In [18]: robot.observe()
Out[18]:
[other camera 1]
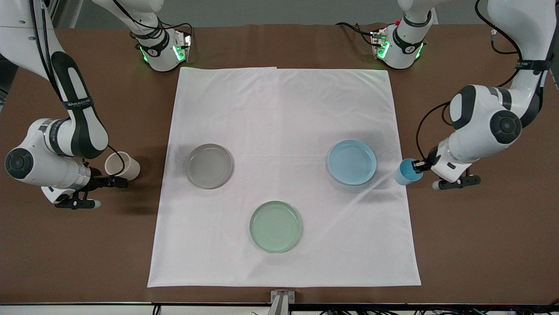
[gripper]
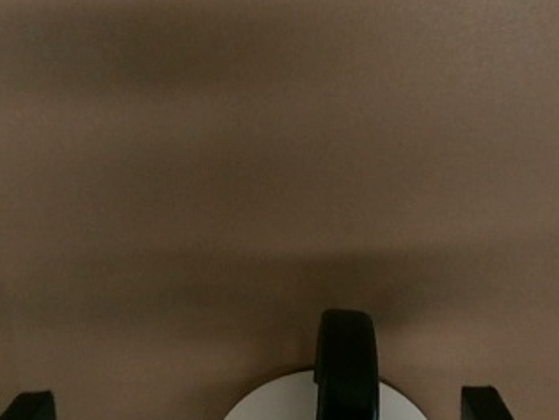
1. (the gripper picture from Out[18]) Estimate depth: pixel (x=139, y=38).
approximately 22.2 cm
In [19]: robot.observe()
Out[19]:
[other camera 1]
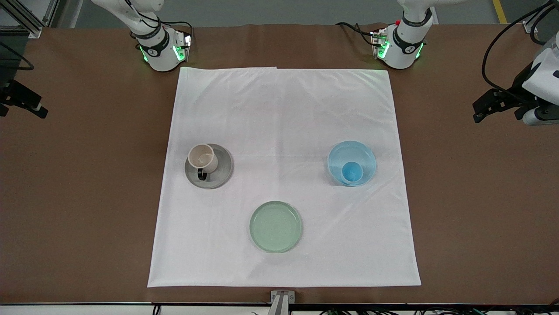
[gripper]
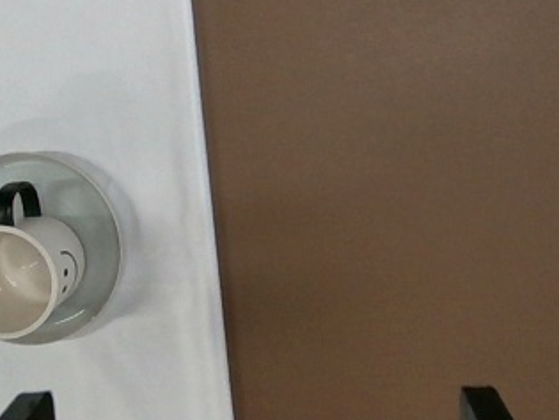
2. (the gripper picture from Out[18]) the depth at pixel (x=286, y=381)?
approximately 25.0 cm
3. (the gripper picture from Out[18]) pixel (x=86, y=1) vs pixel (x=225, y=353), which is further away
pixel (x=225, y=353)
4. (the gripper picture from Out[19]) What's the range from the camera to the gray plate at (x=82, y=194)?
approximately 66.0 cm
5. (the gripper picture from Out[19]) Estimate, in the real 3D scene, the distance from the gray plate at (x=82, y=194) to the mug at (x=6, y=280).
approximately 11.5 cm
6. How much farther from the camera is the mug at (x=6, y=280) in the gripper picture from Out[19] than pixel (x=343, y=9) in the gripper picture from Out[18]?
46.7 cm
